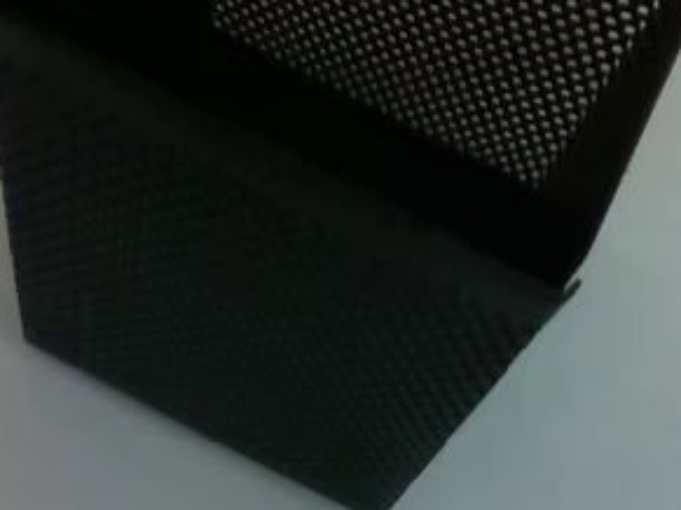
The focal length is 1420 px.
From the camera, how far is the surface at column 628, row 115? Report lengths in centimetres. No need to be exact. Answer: 18
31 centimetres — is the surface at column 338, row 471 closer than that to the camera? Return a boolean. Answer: True
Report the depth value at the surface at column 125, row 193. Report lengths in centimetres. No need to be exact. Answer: 18
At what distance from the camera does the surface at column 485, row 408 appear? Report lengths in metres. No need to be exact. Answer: 0.26
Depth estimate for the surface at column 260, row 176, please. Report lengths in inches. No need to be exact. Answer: 6
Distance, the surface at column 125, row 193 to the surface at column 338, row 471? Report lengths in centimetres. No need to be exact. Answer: 8
